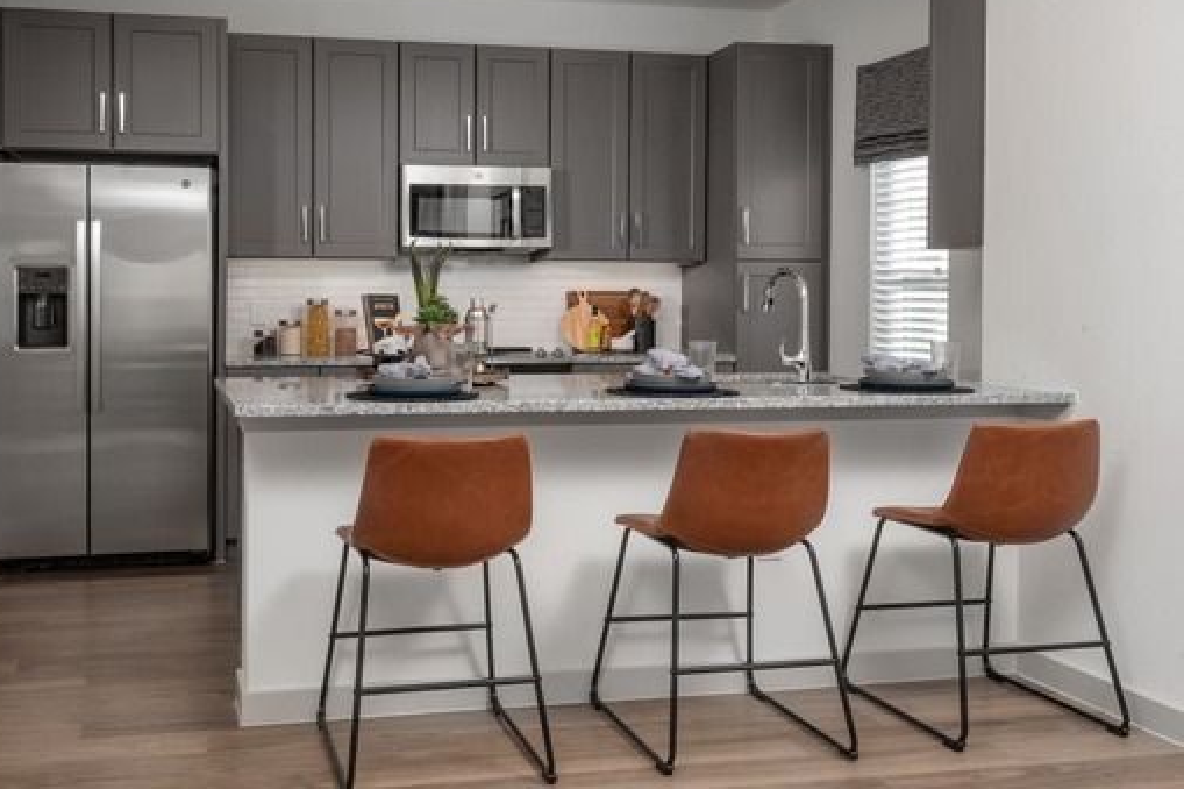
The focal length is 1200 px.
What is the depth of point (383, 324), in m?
5.902
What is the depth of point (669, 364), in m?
3.529
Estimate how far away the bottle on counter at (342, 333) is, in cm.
582.8
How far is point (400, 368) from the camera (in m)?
3.319
